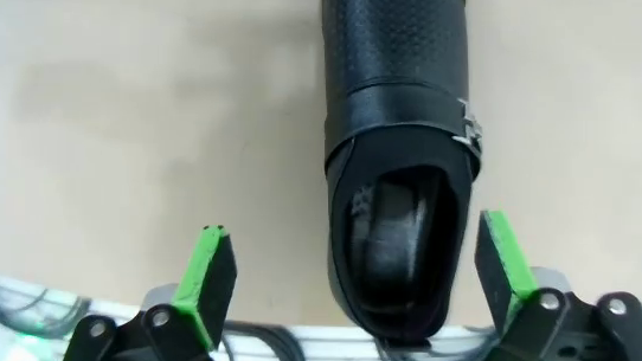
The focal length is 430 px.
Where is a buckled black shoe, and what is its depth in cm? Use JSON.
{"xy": [403, 149], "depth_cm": 18.4}
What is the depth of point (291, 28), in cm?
25.6
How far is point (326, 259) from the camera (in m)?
0.290
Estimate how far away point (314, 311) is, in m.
0.297
